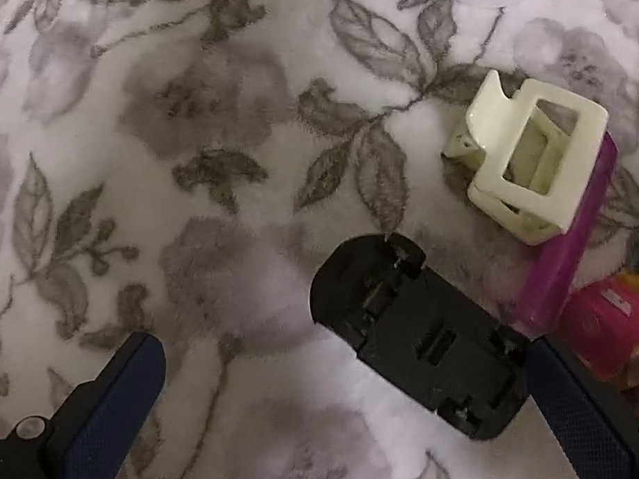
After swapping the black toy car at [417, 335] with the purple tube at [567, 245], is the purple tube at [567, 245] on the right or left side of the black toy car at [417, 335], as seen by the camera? left
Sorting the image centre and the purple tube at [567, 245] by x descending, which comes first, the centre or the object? the object
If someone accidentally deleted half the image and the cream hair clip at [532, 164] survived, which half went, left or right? left
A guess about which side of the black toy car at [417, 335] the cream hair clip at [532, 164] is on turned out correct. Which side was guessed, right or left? right
